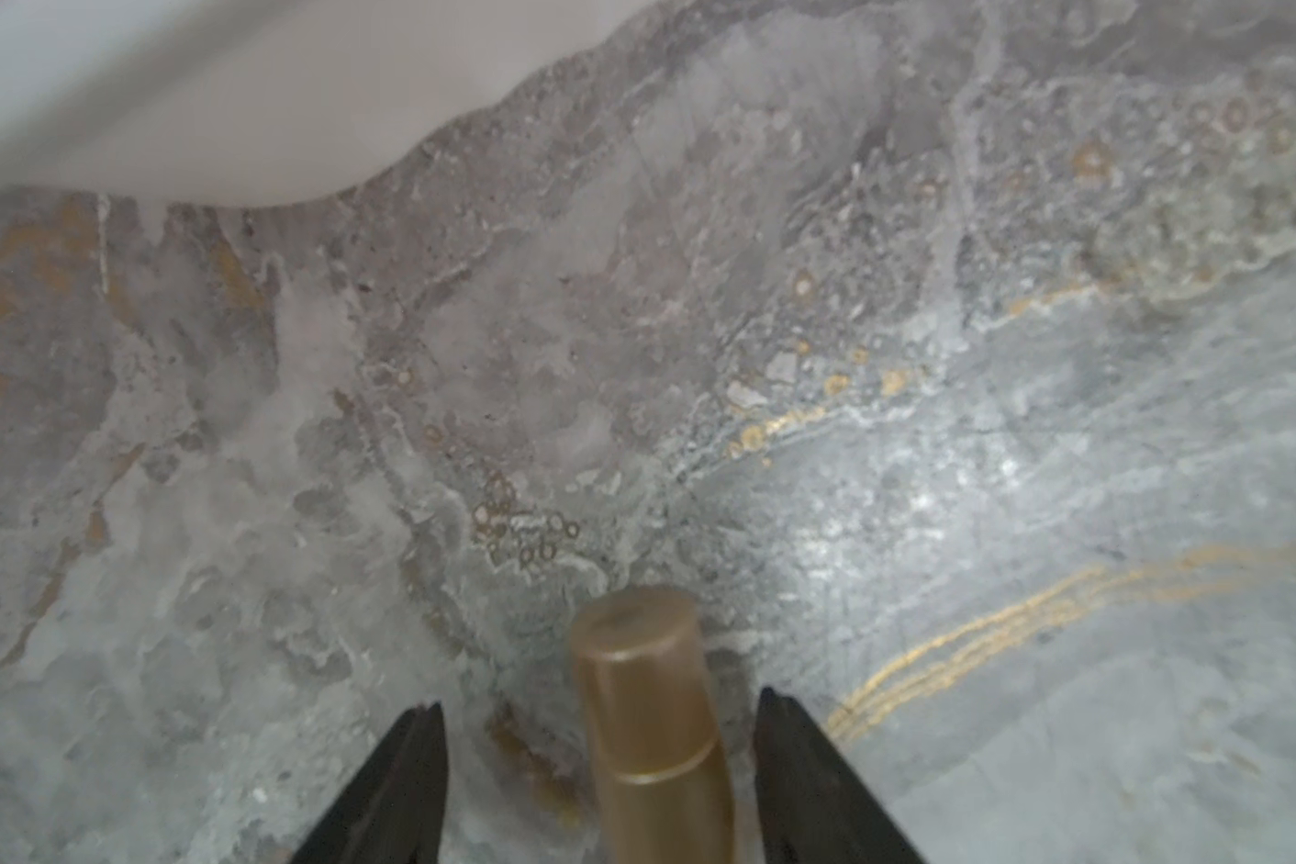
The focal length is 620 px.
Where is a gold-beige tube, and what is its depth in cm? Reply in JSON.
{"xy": [660, 770], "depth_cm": 8.7}
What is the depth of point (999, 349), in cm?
9.3
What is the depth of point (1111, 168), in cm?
8.9
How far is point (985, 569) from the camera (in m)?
0.096
